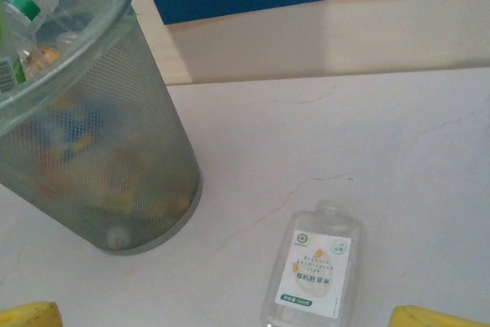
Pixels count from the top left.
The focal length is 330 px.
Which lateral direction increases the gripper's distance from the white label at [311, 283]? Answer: Left.
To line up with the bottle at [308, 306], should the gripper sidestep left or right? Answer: Right.
